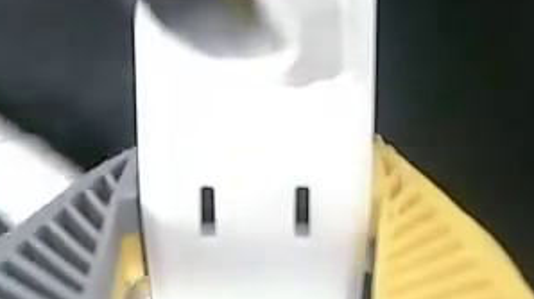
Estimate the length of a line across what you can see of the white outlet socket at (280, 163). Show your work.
Physical size ≈ 3.1 cm
Opposite edges: (138, 163), (370, 163)
Size in the image = 370 − 138 = 232 px
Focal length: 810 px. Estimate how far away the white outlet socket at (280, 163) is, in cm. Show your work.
Distance = focal length × physical size ÷ size in the image = 810 × 3.1 ÷ 232 = 10.8 cm
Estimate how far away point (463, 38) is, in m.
0.147
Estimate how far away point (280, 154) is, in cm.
10.9
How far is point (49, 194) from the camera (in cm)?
14.3
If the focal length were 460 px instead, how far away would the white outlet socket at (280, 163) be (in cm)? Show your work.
Distance = focal length × physical size ÷ size in the image = 460 × 3.1 ÷ 232 = 6.1 cm
